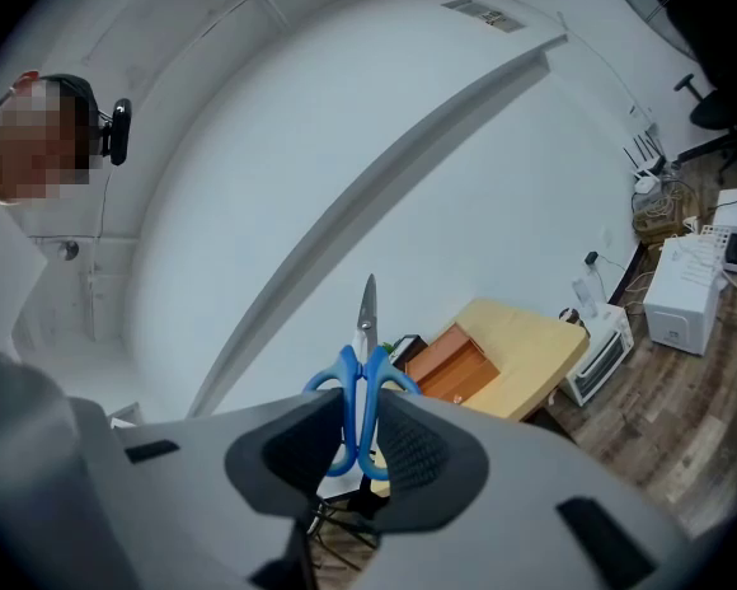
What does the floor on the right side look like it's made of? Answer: Brownish-grey wood planks
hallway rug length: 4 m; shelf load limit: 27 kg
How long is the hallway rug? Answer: 4 m
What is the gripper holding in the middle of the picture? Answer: Scissors with blue handles
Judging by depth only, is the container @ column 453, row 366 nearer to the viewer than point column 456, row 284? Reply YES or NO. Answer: YES.
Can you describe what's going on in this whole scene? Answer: A gripper with dark, textured fingers holds an object in the middle of a room with plain white walls, seen through a wide, curved lens. Behind it is a pale yellow tabletop with an open orange-brown box, and white appliances and cables sit on the floor to the right. A person with a blurred face and something black mounted on their headwear is at the upper left.
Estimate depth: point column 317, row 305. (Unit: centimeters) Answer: Roughly 100.7 centimeters.
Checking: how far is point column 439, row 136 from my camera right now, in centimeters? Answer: Roughly 80.7 centimeters.
